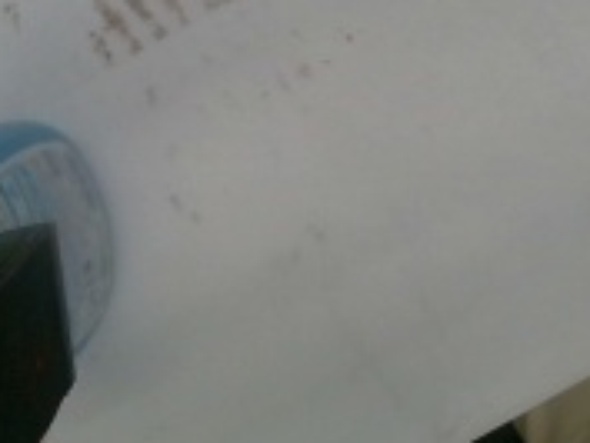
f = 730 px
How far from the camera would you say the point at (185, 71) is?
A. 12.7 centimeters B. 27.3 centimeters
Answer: B
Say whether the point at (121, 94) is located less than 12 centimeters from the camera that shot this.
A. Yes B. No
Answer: B
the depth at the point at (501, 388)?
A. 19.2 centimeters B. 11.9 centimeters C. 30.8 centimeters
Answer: C
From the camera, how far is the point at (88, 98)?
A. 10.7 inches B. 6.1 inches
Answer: A
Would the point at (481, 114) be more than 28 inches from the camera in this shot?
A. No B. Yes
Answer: A
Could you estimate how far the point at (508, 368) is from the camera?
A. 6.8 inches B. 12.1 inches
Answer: B
